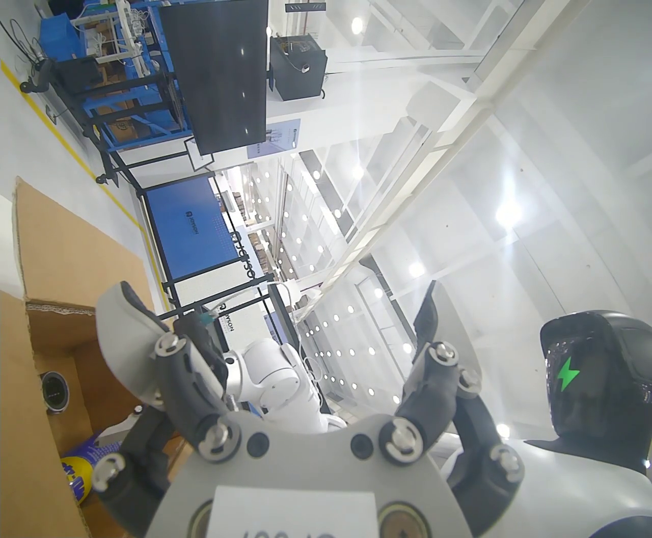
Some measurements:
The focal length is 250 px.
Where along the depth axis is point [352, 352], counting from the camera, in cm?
679 cm.
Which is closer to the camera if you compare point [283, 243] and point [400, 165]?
Point [400, 165].
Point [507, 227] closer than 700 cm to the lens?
Yes.
